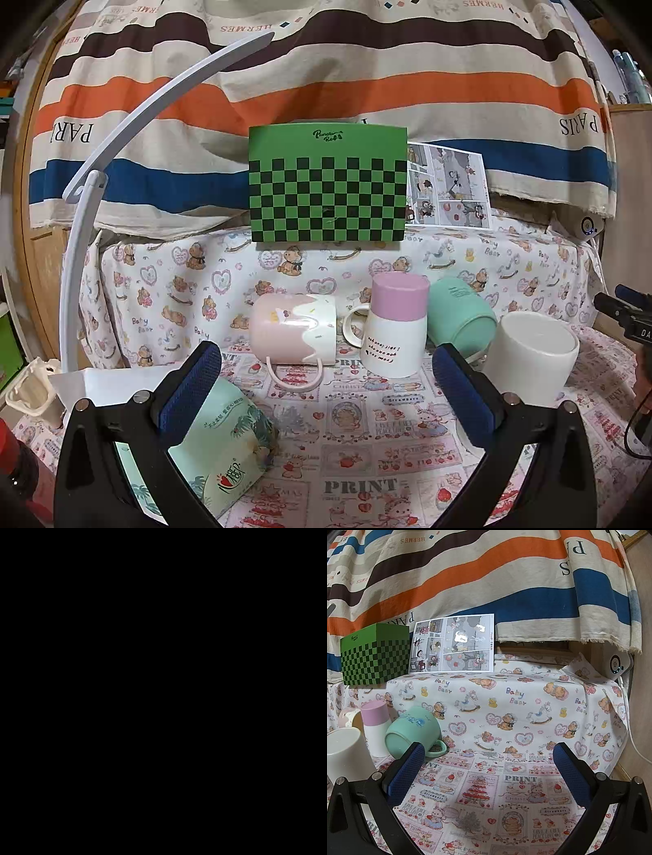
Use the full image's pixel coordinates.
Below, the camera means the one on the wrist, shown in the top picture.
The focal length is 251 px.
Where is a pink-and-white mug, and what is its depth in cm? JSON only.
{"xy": [291, 334], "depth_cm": 25.2}
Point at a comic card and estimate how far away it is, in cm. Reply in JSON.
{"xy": [449, 189], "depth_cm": 39.2}
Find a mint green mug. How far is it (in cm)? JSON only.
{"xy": [461, 317], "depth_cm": 24.9}
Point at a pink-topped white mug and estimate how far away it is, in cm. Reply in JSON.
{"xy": [395, 325], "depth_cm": 25.0}
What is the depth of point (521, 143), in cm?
31.6
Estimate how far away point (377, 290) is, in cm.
25.8
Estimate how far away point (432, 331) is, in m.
0.284
